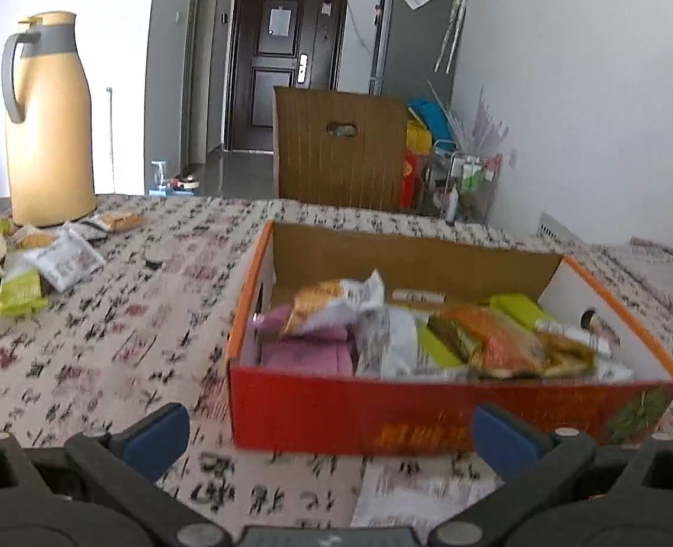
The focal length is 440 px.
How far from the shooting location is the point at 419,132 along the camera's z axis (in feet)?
8.571

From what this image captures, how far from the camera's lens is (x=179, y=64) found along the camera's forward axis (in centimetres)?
293.4

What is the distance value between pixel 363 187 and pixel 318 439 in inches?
41.82

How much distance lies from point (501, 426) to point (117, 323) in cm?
34.4

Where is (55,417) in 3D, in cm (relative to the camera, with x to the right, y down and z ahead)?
(-19.3, 9.6, 24.8)

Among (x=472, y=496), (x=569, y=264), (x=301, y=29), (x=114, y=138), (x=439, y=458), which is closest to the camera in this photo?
(x=472, y=496)

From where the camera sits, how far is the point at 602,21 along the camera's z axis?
1132 millimetres

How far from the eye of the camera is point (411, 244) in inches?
17.35

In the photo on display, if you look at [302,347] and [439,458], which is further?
[302,347]

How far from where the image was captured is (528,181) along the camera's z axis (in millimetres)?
1743

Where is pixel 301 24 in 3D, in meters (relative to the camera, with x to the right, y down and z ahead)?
(-0.361, -2.647, 4.164)

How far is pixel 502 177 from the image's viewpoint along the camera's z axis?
1994mm

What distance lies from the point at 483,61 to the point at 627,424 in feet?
8.314

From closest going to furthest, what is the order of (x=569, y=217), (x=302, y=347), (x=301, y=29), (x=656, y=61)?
(x=302, y=347)
(x=656, y=61)
(x=569, y=217)
(x=301, y=29)

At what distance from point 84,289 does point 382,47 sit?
9.566ft

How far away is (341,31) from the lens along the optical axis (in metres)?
4.204

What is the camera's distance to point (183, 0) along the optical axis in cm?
270.6

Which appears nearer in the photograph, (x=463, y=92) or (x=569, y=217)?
(x=569, y=217)

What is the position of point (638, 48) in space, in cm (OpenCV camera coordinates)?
(90.1, -68.9, 96.7)

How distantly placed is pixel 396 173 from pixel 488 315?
0.947 metres

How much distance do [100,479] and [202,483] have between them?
0.182 metres

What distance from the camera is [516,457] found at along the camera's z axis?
0.100 metres

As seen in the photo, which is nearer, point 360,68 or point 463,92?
point 463,92
